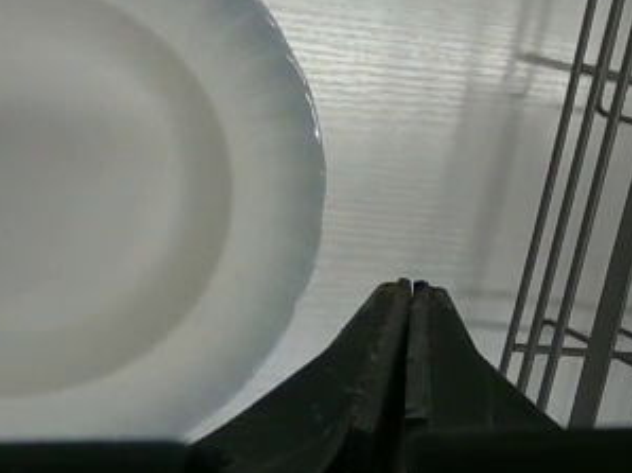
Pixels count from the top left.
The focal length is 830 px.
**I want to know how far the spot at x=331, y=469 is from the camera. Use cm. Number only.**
7.0

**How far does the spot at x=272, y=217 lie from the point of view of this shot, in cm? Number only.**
28.0

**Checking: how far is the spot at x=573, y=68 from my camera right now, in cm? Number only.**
30.8

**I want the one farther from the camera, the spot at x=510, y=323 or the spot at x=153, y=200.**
spot at x=510, y=323

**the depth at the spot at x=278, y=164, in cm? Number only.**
27.6

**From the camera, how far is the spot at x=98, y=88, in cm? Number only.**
27.2

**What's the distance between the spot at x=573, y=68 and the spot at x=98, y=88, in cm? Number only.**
17.1

